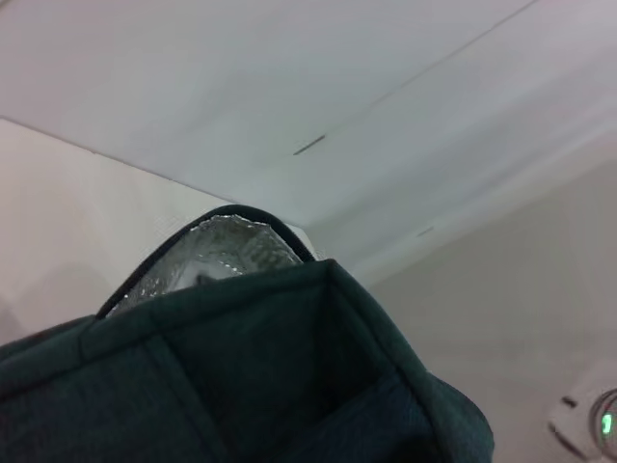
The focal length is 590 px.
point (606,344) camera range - 140.6cm
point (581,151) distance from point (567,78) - 43.9cm
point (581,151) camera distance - 115.3cm
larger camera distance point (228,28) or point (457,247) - point (457,247)
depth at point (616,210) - 136.3cm
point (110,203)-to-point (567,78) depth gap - 29.0cm
